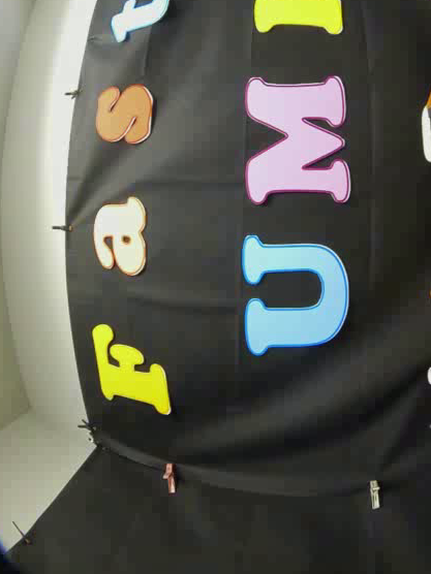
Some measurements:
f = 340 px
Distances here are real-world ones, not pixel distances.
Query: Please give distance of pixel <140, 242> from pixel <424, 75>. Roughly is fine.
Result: 1.06 metres
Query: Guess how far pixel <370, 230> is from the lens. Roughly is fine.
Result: 0.75 metres
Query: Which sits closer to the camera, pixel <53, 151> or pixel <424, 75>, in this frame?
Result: pixel <424, 75>
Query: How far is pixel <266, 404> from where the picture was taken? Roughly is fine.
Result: 0.94 metres
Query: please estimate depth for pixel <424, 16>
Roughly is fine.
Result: 0.52 metres
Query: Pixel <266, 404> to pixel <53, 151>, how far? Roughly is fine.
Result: 1.21 metres
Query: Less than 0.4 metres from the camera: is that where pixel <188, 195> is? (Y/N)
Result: N
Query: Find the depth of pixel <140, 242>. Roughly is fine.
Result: 0.96 metres
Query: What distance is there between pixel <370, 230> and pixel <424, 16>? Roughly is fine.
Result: 0.71 metres
